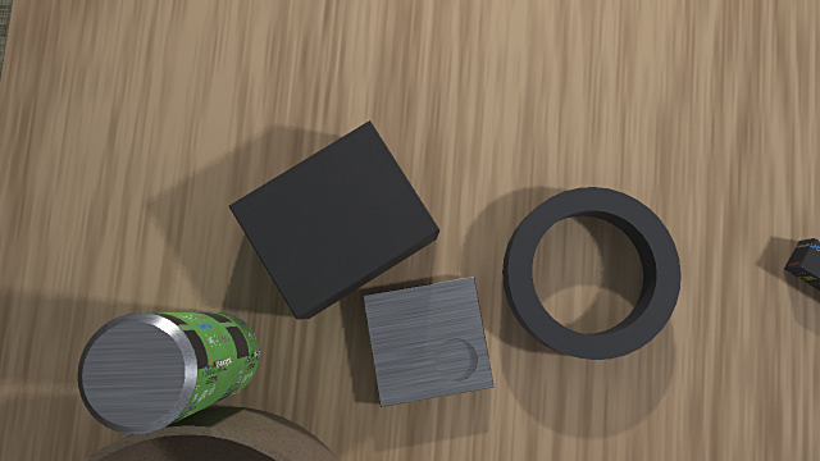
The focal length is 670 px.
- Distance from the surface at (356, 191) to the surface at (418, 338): 100 mm
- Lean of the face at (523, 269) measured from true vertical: 90°
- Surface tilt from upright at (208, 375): 0°
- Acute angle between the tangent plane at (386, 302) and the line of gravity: 90°
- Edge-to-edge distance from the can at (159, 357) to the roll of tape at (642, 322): 160 mm
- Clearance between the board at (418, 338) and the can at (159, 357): 70 mm
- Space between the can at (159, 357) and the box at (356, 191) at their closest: 34 mm
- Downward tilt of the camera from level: 83°
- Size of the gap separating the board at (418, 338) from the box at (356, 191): 6 mm
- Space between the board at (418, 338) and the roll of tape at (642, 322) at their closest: 19 mm
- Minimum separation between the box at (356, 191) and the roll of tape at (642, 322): 45 mm
